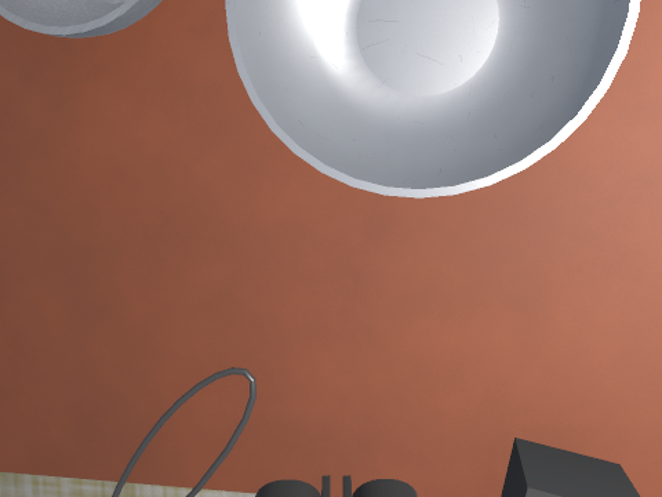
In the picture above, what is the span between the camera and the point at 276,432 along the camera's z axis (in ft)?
0.840

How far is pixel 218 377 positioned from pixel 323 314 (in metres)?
0.057

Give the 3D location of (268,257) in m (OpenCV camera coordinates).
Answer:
(-0.028, 0.004, 0.250)

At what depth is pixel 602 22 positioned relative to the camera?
187 millimetres

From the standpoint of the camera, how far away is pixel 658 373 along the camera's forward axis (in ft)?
0.719

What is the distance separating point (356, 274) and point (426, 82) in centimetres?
8.4

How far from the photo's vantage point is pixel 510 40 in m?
0.217

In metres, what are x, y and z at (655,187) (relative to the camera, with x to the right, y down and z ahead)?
(0.126, -0.024, 0.214)

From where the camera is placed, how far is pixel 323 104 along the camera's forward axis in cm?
22.4

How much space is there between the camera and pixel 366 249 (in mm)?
240

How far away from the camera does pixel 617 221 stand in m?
0.218

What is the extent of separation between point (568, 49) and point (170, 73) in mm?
166

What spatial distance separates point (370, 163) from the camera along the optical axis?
8.31 inches

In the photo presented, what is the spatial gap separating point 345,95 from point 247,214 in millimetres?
67
